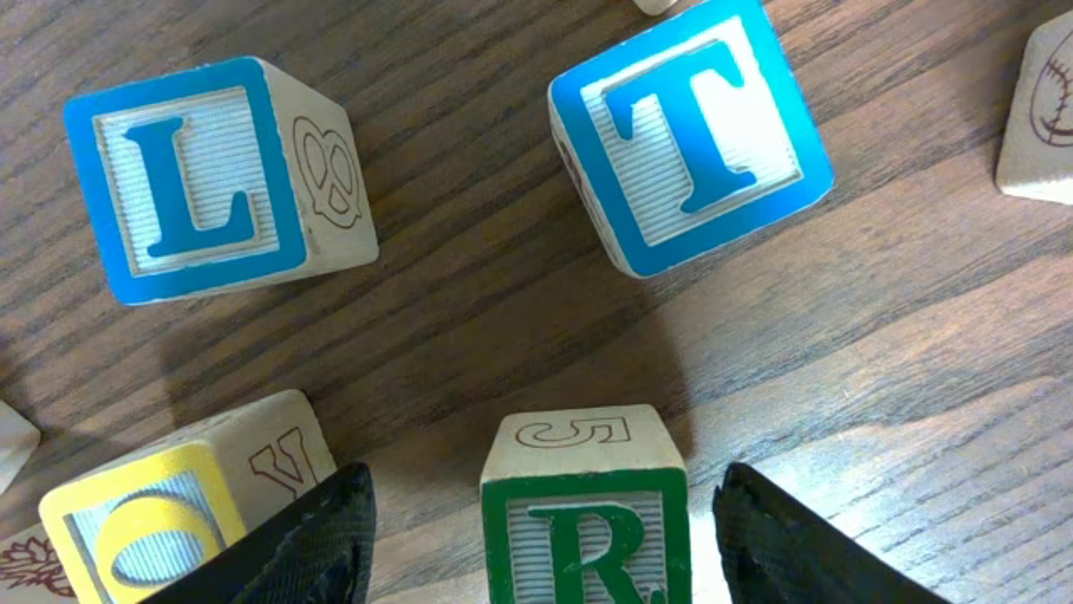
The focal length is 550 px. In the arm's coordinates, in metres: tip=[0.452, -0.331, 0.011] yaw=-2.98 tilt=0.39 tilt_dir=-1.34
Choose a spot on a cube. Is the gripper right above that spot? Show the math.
Cube: at (582, 479)
Spot straight below the gripper: (535, 495)
Offset right in the picture ≈ 0.008 m
Offset up in the picture ≈ 0.010 m
Picture right, in the arm's axes = (cos(yaw), sin(yaw)) = (cos(-2.98), sin(-2.98)) = (-0.987, -0.161)
Picture up, in the arm's axes = (-sin(yaw), cos(yaw)) = (0.161, -0.987)
Move = offset right × picture right + offset up × picture up = 0.008 × (-0.987, -0.161) + 0.010 × (0.161, -0.987) = (-0.006, -0.011) m
New position = tip + move = (0.452, -0.331) + (-0.006, -0.011) = (0.446, -0.342) m
Distance to move = √((-0.006)² + (-0.011)²) = 0.013 m
Lined up (within 0.02 m)? 0.013 < 0.02, so yes
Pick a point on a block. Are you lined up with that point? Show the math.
Block: at (213, 150)
Spot straight below the gripper: (535, 495)
Offset right in the picture ≈ -0.044 m
Offset up in the picture ≈ 0.055 m
Picture right, in the arm's axes = (cos(yaw), sin(yaw)) = (cos(-2.98), sin(-2.98)) = (-0.987, -0.161)
Picture up, in the arm's axes = (-sin(yaw), cos(yaw)) = (0.161, -0.987)
Move = offset right × picture right + offset up × picture up = -0.044 × (-0.987, -0.161) + 0.055 × (0.161, -0.987) = (0.052, -0.047) m
New position = tip + move = (0.452, -0.331) + (0.052, -0.047) = (0.504, -0.378) m
Distance to move = √(0.052² + (-0.047)²) = 0.070 m
Lined up (within 0.02 m)? 0.070 ≥ 0.02, so no
